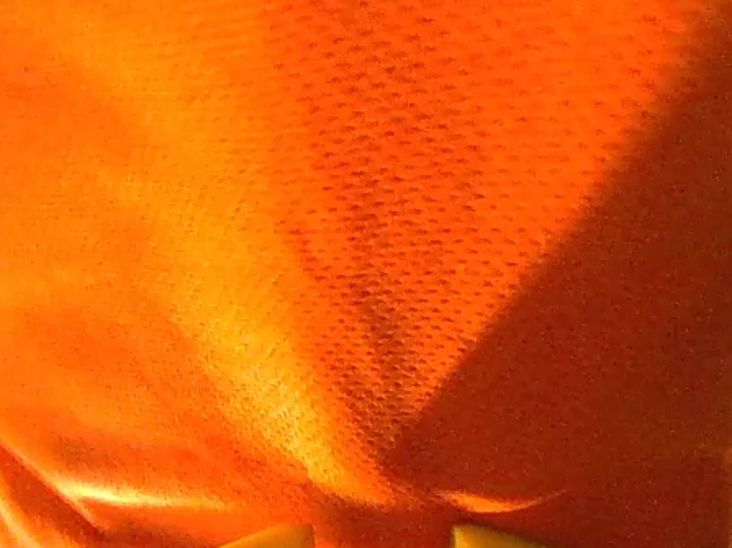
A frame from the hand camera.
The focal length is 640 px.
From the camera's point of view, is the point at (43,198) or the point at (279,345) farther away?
point at (43,198)
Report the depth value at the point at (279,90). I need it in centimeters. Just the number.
8.8
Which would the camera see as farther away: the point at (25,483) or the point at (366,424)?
point at (25,483)
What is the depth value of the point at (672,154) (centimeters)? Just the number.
6.3
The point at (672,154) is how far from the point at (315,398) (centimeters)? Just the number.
5.8
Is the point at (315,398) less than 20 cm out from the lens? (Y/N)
Y
